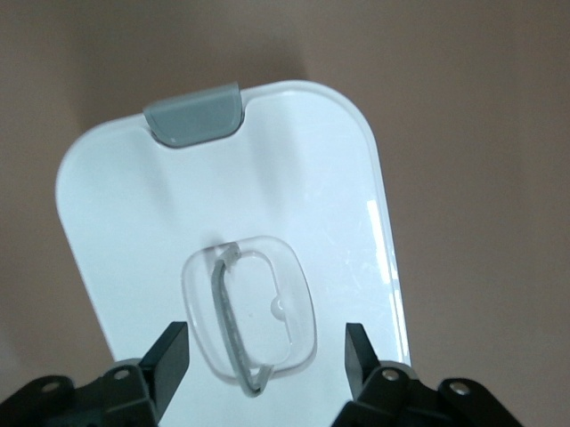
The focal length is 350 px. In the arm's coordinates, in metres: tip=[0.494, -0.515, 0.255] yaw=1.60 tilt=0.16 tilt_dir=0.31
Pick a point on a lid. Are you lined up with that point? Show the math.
Lid: at (250, 233)
Spot straight below the gripper: (268, 267)
Error right in the picture ~ -0.011 m
Error up in the picture ~ 0.027 m
Picture right, in the arm's axes = (cos(yaw), sin(yaw)) = (cos(1.60), sin(1.60)) = (-0.029, 1.000)
Picture up, in the arm's axes = (-sin(yaw), cos(yaw)) = (-1.000, -0.029)
Move = error right * picture right + error up * picture up = -0.011 * (-0.029, 1.000) + 0.027 * (-1.000, -0.029) = (-0.027, -0.012) m
New position = tip + move = (0.494, -0.515) + (-0.027, -0.012) = (0.467, -0.527) m
Distance to move = sqrt((-0.027)**2 + (-0.012)**2) = 0.030 m
Lined up (within 0.02 m)? 0.030 >= 0.02, so no
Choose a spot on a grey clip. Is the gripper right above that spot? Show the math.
Grey clip: at (197, 117)
Spot straight below the gripper: (268, 267)
Error right in the picture ~ -0.043 m
Error up in the picture ~ 0.110 m
Picture right, in the arm's axes = (cos(yaw), sin(yaw)) = (cos(1.60), sin(1.60)) = (-0.029, 1.000)
Picture up, in the arm's axes = (-sin(yaw), cos(yaw)) = (-1.000, -0.029)
Move = error right * picture right + error up * picture up = -0.043 * (-0.029, 1.000) + 0.110 * (-1.000, -0.029) = (-0.109, -0.046) m
New position = tip + move = (0.494, -0.515) + (-0.109, -0.046) = (0.385, -0.561) m
Distance to move = sqrt((-0.109)**2 + (-0.046)**2) = 0.118 m
Lined up (within 0.02 m)? 0.118 >= 0.02, so no
